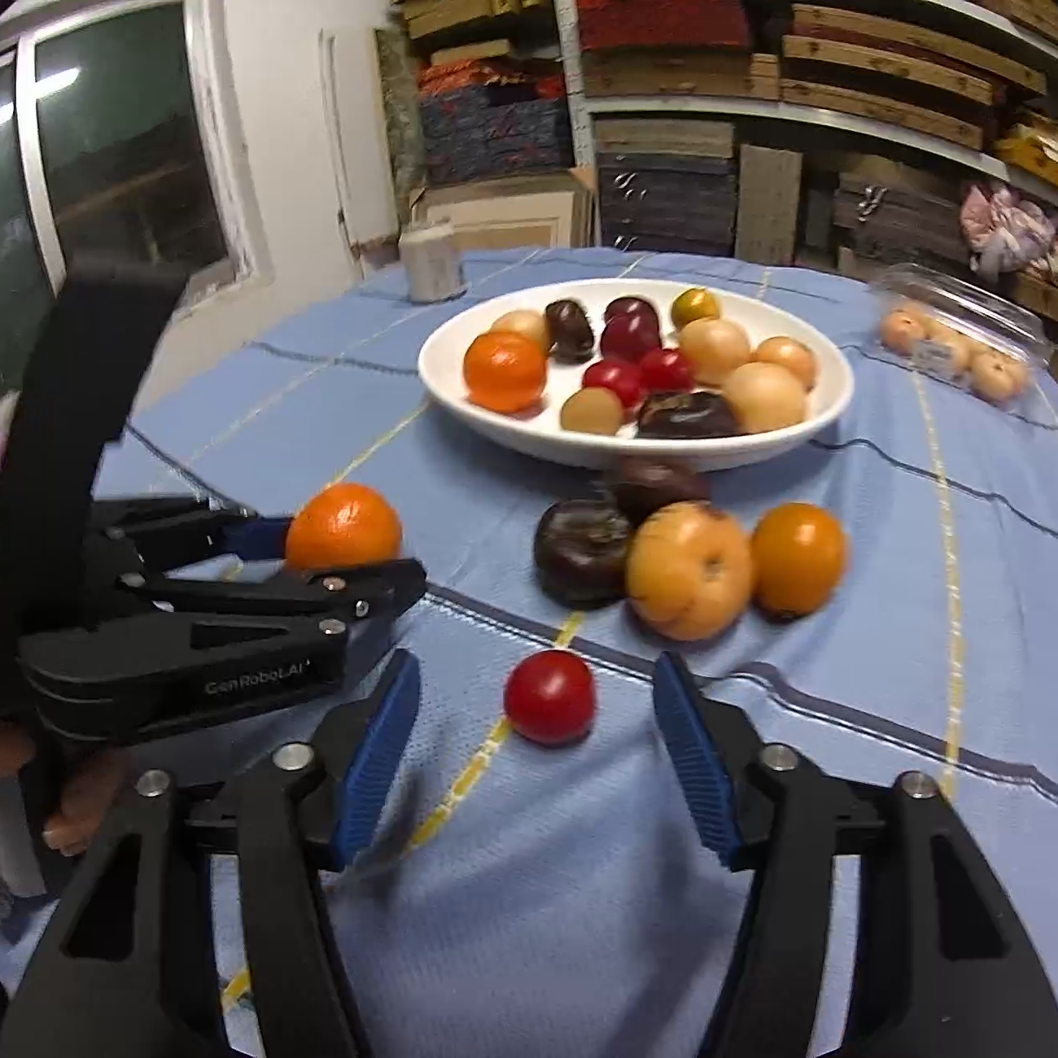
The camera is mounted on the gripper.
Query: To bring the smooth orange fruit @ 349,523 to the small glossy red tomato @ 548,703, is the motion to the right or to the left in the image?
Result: right
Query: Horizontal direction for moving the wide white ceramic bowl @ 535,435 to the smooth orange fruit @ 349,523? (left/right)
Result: left
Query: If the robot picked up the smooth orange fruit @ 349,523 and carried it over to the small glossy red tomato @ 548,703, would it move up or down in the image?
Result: down
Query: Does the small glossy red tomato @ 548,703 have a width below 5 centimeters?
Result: yes
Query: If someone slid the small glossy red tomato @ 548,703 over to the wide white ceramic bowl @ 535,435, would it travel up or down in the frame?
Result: up
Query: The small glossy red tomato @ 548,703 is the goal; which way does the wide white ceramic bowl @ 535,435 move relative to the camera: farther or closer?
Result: closer
